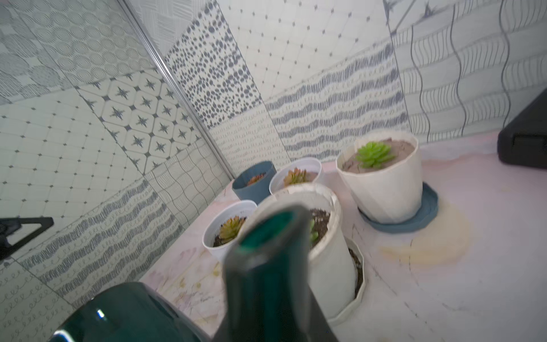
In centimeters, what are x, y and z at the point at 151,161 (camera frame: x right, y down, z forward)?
(-47.9, -2.2, 77.0)

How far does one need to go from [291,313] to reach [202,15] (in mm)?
822

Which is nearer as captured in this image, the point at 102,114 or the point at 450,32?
the point at 450,32

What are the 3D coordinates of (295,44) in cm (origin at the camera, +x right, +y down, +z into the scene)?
(7.3, -33.2, 55.6)

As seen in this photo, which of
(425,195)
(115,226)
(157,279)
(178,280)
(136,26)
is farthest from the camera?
(136,26)

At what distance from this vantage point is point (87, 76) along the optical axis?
0.655 m

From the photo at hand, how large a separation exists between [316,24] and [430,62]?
0.286m

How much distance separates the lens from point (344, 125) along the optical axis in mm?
610

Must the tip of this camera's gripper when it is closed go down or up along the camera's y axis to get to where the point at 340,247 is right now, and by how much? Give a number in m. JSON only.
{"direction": "down", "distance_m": 0.046}

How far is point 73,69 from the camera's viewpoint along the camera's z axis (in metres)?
0.629

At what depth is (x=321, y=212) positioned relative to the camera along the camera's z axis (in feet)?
1.044

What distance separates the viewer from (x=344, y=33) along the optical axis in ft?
1.602

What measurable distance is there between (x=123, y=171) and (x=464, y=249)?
0.917 meters

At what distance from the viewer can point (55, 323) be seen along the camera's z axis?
1.740 ft

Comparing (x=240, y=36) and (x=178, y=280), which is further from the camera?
(x=240, y=36)

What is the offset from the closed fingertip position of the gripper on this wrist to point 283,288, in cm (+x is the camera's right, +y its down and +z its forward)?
(0.4, -0.5, -1.8)

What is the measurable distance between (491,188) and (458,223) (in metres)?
0.092

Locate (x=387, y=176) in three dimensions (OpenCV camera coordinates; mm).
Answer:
(180, 13, 294)

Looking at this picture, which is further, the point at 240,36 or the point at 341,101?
the point at 240,36

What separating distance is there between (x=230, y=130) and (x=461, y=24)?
0.757 m

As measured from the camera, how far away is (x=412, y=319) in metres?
0.239

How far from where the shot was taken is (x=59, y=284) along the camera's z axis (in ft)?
1.788

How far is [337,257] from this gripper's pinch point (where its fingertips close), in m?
0.178

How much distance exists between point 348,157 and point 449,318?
0.871ft

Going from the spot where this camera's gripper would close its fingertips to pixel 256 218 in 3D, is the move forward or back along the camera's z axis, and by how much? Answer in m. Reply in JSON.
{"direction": "forward", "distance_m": 0.249}

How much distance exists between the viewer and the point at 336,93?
572 millimetres

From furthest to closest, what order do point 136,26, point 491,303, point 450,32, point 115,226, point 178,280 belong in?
1. point 136,26
2. point 115,226
3. point 178,280
4. point 450,32
5. point 491,303
